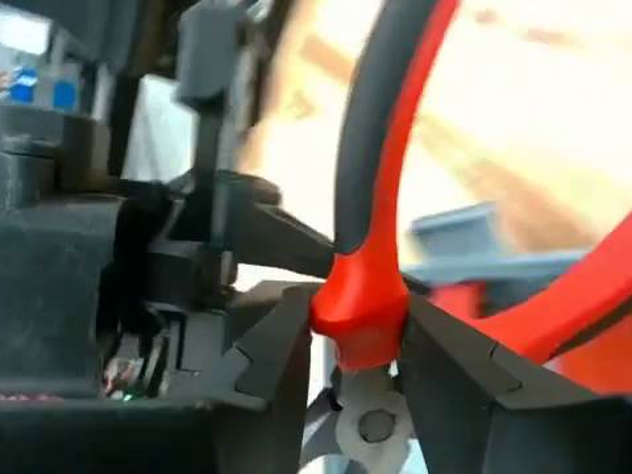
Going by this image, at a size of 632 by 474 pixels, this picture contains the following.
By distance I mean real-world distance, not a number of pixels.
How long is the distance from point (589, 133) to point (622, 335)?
0.075 m

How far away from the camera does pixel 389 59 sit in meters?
0.072

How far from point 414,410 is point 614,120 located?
0.438 ft

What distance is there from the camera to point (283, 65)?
1.281ft

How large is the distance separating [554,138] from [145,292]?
16.5 cm

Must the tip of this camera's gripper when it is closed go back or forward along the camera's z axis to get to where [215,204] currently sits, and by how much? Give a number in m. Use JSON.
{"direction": "forward", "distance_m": 0.037}

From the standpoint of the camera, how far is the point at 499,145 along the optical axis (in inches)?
7.60

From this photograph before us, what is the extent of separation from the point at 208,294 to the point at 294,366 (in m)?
0.076

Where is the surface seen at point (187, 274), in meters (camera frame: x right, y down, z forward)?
(-0.040, 0.012, 0.135)

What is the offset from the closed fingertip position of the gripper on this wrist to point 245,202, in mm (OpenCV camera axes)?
(-34, -31, 36)

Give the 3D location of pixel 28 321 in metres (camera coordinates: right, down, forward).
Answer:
(-0.071, 0.021, 0.105)

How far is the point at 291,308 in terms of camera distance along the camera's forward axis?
3.63 inches

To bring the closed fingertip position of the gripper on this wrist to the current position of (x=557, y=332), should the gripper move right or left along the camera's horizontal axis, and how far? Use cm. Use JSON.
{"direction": "right", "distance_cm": 5.0}

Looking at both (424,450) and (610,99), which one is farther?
(610,99)

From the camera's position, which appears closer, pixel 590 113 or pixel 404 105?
pixel 404 105

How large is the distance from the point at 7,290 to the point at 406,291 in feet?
0.311

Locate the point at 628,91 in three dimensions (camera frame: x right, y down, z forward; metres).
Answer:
(0.111, -0.051, 0.150)

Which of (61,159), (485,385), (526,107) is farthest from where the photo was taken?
(526,107)

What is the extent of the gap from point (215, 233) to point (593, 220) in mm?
136

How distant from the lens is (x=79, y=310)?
10.7cm

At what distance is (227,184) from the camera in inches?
5.69

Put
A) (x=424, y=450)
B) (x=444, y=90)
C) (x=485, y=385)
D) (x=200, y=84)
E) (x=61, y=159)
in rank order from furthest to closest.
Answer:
(x=444, y=90), (x=200, y=84), (x=61, y=159), (x=424, y=450), (x=485, y=385)

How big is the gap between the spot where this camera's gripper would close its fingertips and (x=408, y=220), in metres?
0.138

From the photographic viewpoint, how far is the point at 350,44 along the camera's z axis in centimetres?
30.2

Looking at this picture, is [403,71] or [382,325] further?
[382,325]

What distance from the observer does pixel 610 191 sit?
6.02 inches

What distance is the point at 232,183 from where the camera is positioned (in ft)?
0.475
